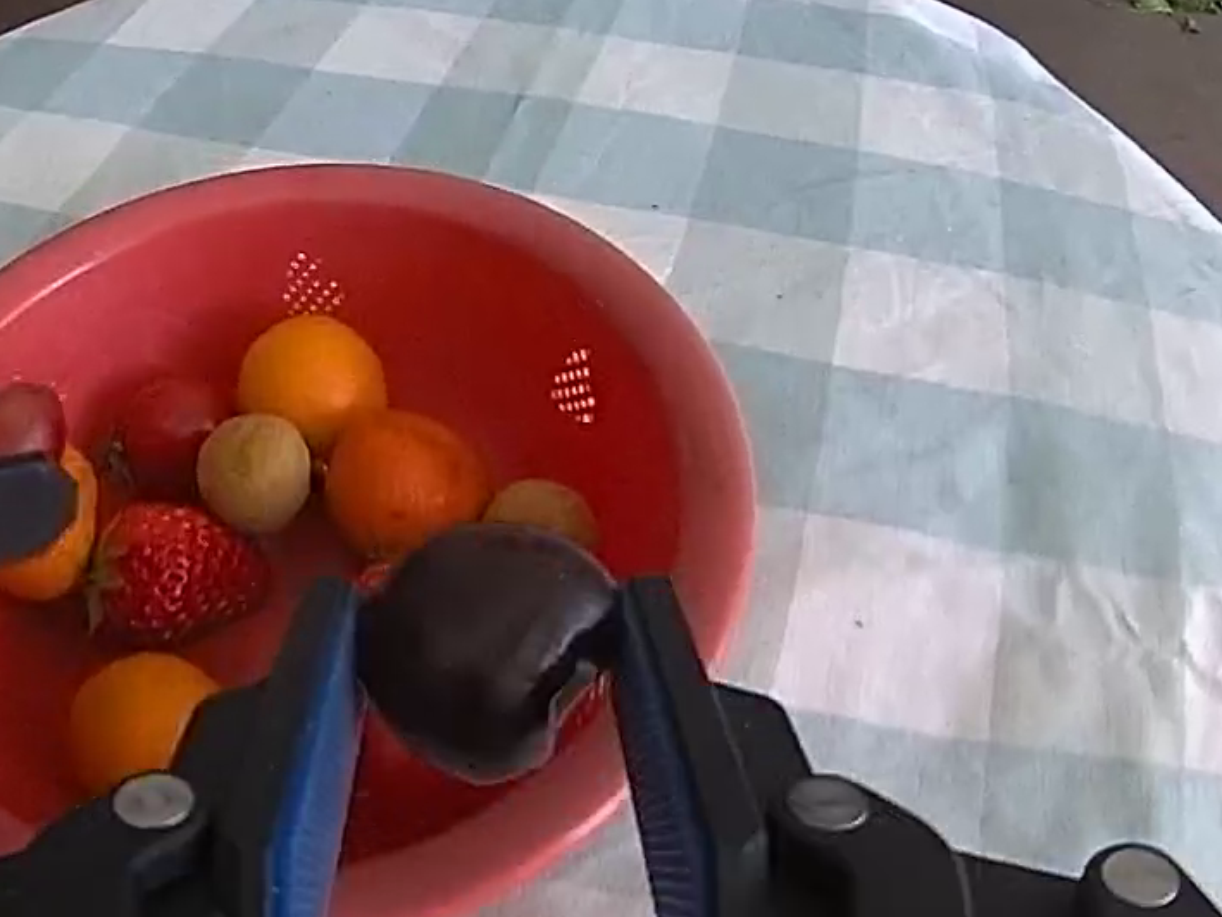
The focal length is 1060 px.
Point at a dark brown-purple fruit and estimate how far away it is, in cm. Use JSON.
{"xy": [488, 655], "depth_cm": 10.8}
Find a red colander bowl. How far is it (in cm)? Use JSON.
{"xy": [652, 333], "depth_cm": 22.8}
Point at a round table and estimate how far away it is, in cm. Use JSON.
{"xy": [997, 385], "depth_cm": 28.1}
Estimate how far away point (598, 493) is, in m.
0.24
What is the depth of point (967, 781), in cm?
20.3
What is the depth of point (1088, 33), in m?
1.32
